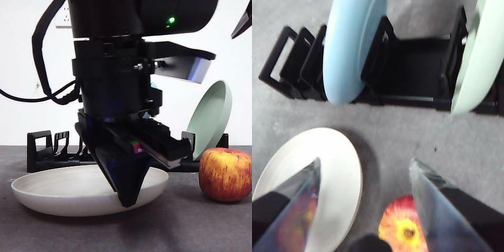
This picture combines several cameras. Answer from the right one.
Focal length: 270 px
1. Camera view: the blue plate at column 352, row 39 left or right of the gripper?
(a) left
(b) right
a
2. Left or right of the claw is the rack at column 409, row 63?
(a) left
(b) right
b
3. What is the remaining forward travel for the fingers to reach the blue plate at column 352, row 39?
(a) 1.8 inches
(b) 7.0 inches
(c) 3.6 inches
b
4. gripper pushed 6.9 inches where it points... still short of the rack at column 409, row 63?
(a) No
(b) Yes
b
